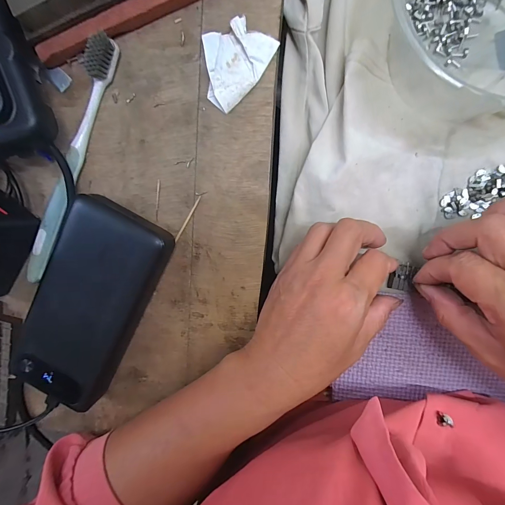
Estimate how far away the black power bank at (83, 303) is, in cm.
21.1
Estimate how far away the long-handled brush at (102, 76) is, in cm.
20.3
